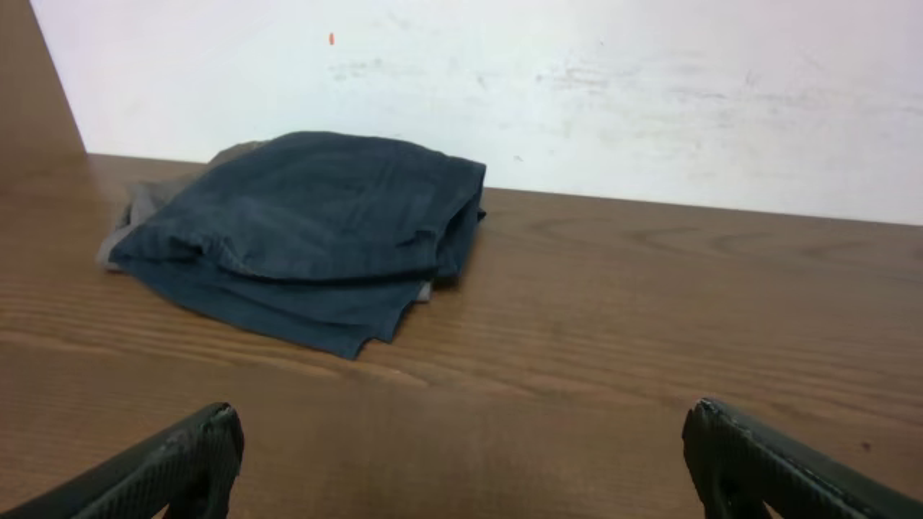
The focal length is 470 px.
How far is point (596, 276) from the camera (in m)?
0.44
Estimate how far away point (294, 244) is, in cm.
36.3
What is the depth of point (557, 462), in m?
0.27
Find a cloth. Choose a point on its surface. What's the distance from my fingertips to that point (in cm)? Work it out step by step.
Where the fingertips would meet: at (460, 426), depth ≈ 9.5 cm
Cloth: at (303, 240), depth ≈ 36.7 cm
Forward = object depth - fingertip depth = 36.7 - 9.5 = 27.2 cm
Right of the fingertips ≈ -12.6 cm
Down from the fingertips ≈ -5.0 cm
Straight-line distance = sqrt(forward^2 + right^2 + down^2) = sqrt(27.2^2 + (-12.6)^2 + (-5.0)^2) = 30.4 cm
